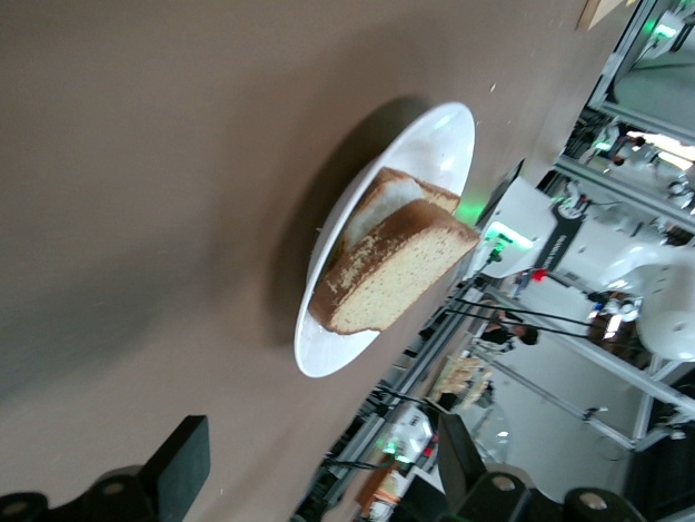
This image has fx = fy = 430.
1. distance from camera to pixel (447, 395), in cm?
Pixel (447, 395) lies at roughly 184.1 cm from the camera.
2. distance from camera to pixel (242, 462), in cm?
Pixel (242, 462) lies at roughly 37.7 cm from the camera.
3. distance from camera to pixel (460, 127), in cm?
Pixel (460, 127) lies at roughly 31.0 cm from the camera.
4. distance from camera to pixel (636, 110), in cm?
Pixel (636, 110) lies at roughly 178.8 cm from the camera.
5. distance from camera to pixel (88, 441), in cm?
Pixel (88, 441) lies at roughly 19.5 cm from the camera.
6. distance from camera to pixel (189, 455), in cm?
Pixel (189, 455) lies at roughly 13.5 cm from the camera.
